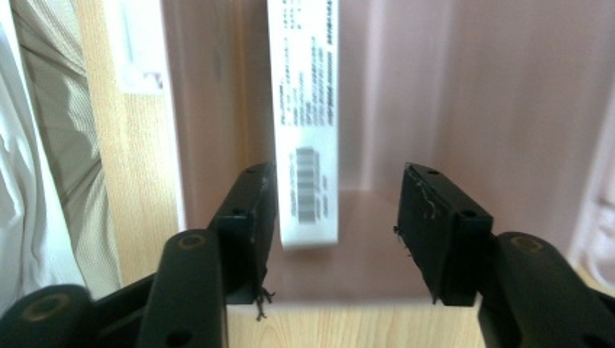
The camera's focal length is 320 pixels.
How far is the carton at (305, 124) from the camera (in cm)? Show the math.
True span ≈ 2.8 cm
Edges: (274, 124), (337, 124)
Span in the image = 337 - 274 = 63 px
Depth = focal length × true span / span in the image = 320 × 2.8 / 63 = 14.2 cm
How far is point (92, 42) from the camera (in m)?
0.215
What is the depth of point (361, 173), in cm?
24.6
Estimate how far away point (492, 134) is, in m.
0.239
